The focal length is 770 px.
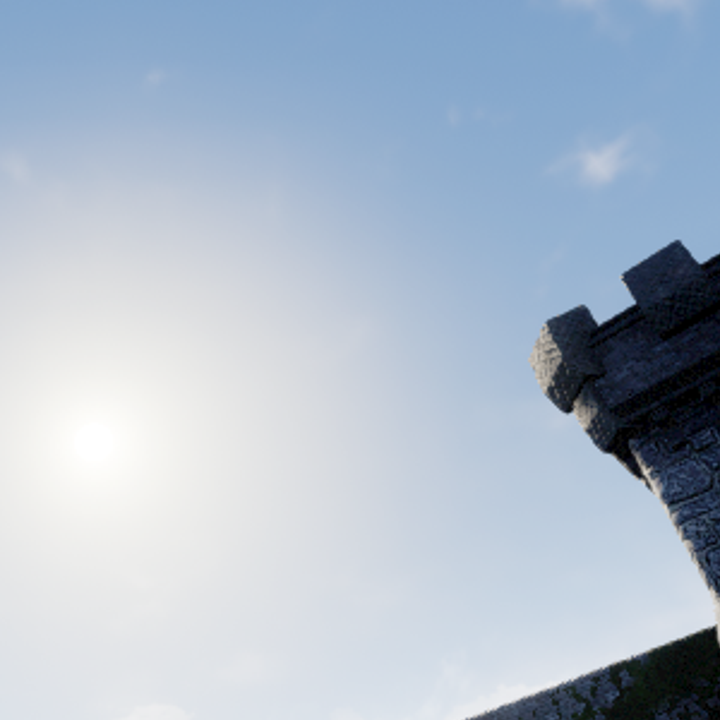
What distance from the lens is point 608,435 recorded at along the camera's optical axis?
57.9 feet

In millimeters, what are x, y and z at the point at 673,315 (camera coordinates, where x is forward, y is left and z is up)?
(17485, -6380, 823)

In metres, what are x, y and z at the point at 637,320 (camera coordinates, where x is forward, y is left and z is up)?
(18.28, -5.93, 0.76)

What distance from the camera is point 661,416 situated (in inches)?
672

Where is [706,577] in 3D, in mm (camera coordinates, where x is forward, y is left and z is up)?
(15525, -6406, -4224)

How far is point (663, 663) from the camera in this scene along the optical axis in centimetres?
1754

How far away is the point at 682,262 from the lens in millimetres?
17760

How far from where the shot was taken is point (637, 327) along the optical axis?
18.3 meters

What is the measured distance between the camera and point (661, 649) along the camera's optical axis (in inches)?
697

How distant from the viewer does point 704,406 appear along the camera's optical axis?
55.9ft

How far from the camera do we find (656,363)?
57.7ft

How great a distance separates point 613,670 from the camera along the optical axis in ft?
59.1

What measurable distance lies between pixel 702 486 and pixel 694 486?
13 cm
